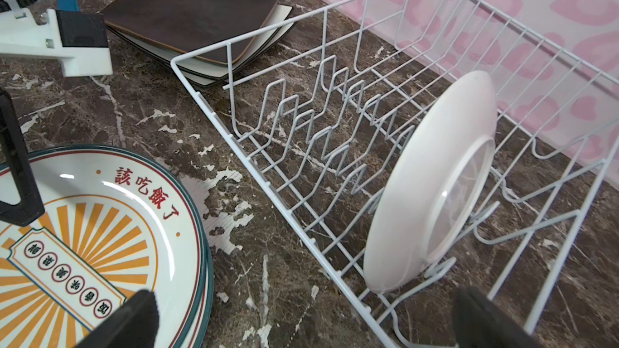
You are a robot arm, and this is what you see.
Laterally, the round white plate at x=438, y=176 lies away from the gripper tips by 9.0cm to the right.
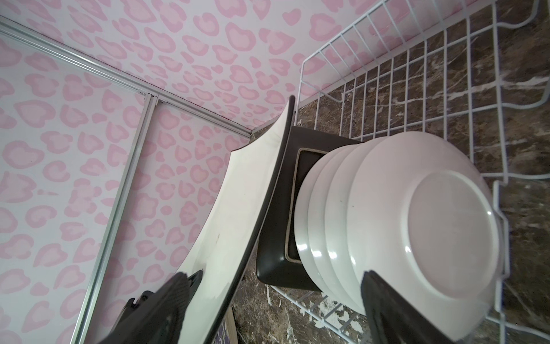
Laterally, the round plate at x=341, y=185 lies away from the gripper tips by 7.4cm to the right.
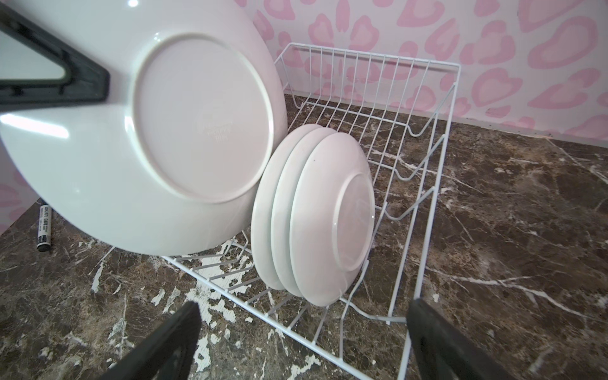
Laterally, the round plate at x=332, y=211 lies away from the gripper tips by 3.2cm to the right.
